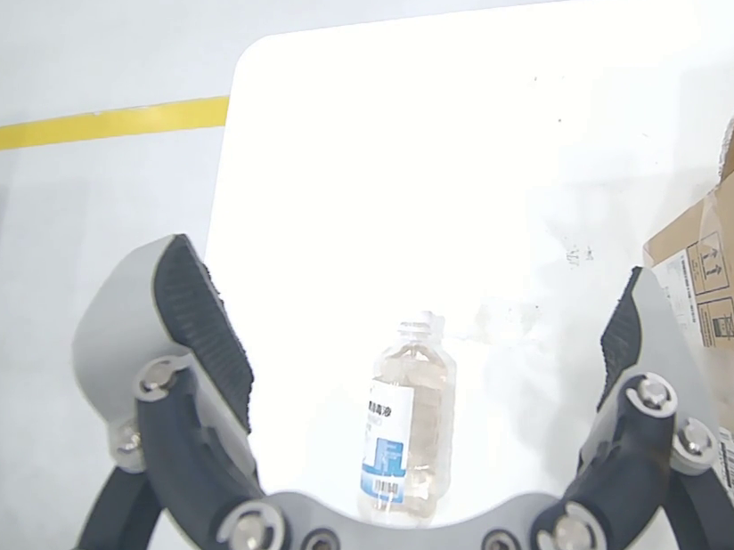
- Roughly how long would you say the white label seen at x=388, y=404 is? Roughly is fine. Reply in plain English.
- The longest measurement of the white label seen at x=388, y=404 is around 90 mm.
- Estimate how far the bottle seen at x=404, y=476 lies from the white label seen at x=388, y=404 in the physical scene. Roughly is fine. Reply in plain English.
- The straight-line distance between the white label seen at x=388, y=404 and the bottle seen at x=404, y=476 is 57 mm.
